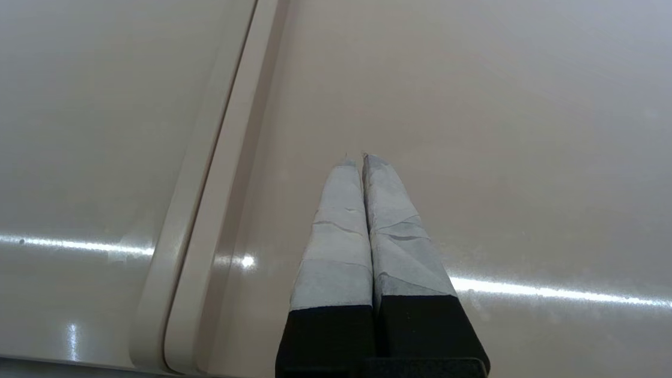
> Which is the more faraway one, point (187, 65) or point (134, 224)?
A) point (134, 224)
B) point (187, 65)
B) point (187, 65)
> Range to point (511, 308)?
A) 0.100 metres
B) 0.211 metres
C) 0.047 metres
B) 0.211 metres
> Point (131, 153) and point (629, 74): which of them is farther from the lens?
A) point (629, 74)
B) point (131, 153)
A) point (629, 74)
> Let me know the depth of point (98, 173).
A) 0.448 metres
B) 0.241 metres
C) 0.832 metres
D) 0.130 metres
B) 0.241 metres
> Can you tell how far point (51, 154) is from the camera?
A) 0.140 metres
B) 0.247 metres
B) 0.247 metres
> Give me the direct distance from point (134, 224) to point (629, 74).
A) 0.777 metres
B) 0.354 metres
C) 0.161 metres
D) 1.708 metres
B) 0.354 metres
